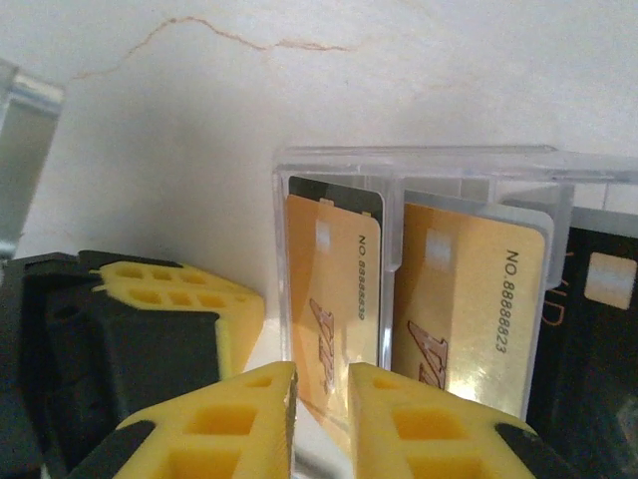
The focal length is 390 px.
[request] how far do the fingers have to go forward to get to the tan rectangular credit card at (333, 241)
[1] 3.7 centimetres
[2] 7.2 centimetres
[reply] 1
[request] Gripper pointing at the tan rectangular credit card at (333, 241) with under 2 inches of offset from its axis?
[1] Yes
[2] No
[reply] 1
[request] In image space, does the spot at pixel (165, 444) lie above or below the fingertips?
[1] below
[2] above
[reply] 1
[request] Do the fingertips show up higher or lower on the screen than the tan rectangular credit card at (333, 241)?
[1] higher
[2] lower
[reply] 2
